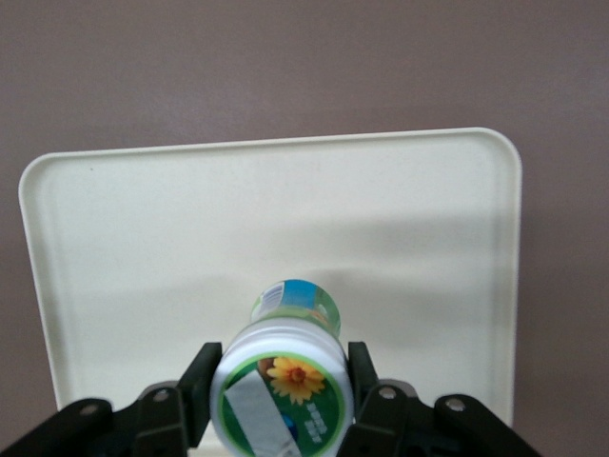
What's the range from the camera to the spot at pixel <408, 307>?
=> Estimated at 0.297 meters.
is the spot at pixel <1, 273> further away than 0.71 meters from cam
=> Nope
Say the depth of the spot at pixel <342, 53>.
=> 0.270 meters, roughly.
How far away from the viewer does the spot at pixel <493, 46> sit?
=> I'd estimate 0.266 meters.
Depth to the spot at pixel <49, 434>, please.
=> Looks like 0.089 meters.
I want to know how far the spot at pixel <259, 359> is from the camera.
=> Close to 0.128 meters.
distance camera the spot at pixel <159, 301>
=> 0.303 meters.
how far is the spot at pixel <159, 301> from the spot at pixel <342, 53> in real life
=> approx 0.243 meters
